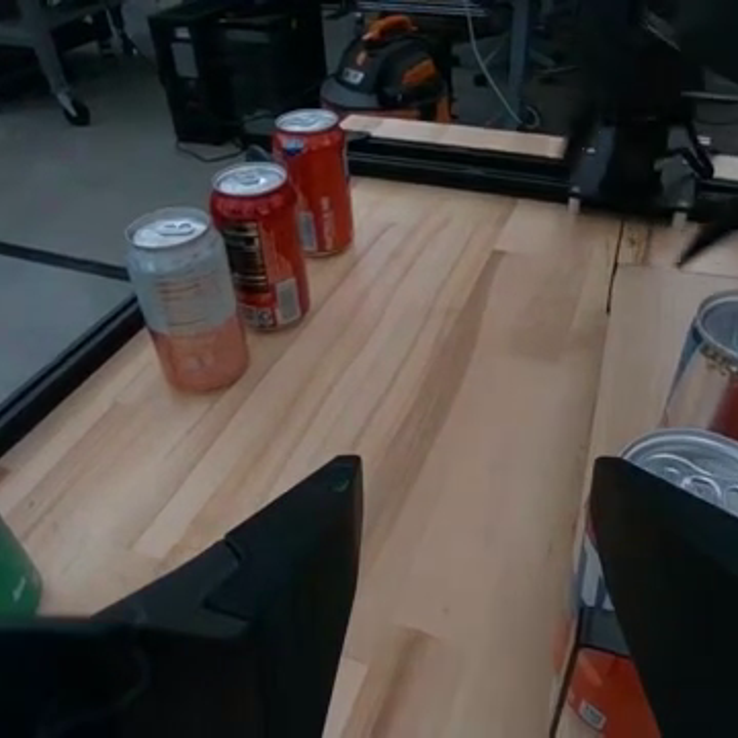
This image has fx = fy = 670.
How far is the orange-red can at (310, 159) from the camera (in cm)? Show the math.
Real size ≈ 12.8 cm
Edges: (306, 109), (319, 254)
Size in the image = √((319 - 306)² + (254 - 109)²) = 146 px
Depth = focal length × real size / size in the image = 670 × 12.8 / 146 = 58.7 cm
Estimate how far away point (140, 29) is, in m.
3.638
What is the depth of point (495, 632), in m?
0.349
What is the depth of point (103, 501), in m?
0.419
